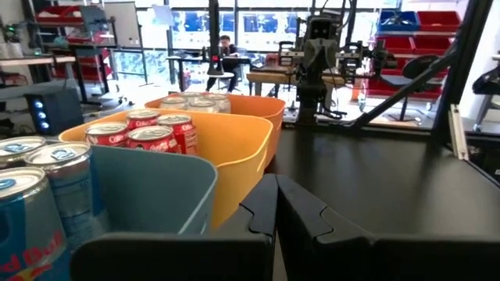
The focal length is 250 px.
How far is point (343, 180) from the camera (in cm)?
45.6
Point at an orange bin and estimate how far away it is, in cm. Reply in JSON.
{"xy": [261, 106], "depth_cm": 60.7}
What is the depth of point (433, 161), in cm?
54.1
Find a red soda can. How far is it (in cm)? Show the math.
Position in the image: (176, 121)
Opposite edges: (169, 114), (196, 148)
Span in the image = √((196 − 169)² + (148 − 114)²) = 43 px
True span ≈ 7.0 cm
Depth = focal length × true span ÷ span in the image = 250 × 7.0 ÷ 43 = 40.7 cm
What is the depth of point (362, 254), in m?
0.04
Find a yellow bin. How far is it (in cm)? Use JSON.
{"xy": [233, 135], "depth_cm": 44.8}
